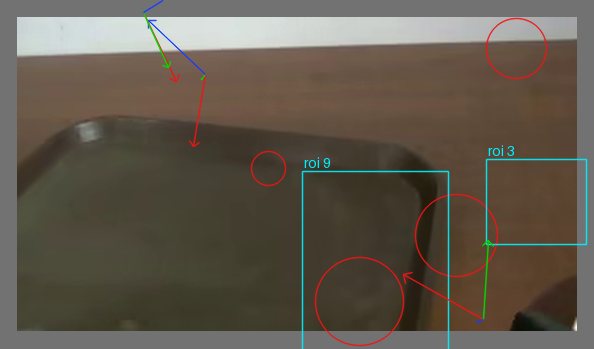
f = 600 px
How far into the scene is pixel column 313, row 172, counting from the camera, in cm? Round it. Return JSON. {"answer_cm": 44}
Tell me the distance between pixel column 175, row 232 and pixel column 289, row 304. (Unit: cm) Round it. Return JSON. {"answer_cm": 9}
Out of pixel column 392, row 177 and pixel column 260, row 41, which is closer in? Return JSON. {"answer": "pixel column 392, row 177"}
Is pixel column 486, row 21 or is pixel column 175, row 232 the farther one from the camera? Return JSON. {"answer": "pixel column 486, row 21"}
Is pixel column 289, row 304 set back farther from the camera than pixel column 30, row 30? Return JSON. {"answer": false}
